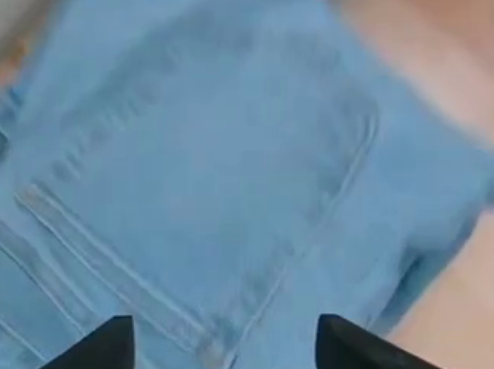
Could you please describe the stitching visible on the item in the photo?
Lines of stitched seams run along the edges of a patch pocket.
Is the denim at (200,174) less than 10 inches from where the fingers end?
Yep.
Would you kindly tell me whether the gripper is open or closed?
It is open.
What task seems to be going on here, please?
Handling or folding a garment.
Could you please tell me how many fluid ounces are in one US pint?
There are 16 US fluid ounces in one US pint.
